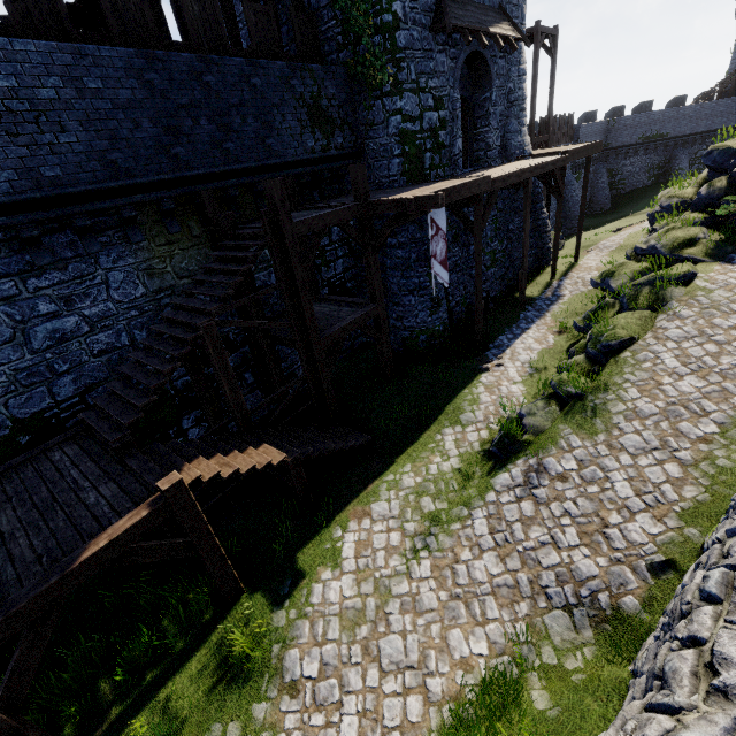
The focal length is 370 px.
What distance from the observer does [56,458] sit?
7156mm

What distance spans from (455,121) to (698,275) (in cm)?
1009

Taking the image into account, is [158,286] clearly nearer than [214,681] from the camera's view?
No

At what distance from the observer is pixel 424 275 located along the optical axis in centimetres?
1370

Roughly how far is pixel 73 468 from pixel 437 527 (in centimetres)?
717

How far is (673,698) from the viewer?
9.46 feet

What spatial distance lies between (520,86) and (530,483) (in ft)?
60.9

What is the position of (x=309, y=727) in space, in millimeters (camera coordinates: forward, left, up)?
(5500, 868, -5371)

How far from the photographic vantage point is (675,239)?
13172mm

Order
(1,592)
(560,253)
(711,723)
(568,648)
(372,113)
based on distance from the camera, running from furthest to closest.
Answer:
1. (560,253)
2. (372,113)
3. (568,648)
4. (1,592)
5. (711,723)

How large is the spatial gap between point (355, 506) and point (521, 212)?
694 inches

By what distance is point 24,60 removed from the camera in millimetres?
6949

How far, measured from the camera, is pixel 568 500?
7352 mm

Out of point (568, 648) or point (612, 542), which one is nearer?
point (568, 648)

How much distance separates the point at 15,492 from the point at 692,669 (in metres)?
9.46

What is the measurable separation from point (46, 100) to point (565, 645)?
13.6m

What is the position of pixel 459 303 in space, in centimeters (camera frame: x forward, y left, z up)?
(1594, -396, 281)

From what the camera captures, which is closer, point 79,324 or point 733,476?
point 733,476

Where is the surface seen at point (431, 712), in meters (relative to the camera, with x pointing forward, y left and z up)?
(5.27, -0.91, -4.94)

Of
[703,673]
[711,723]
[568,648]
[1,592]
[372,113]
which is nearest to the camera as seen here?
[711,723]

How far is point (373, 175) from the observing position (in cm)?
1434

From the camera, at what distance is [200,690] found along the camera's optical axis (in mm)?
6117

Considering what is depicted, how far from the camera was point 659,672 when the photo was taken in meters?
3.29
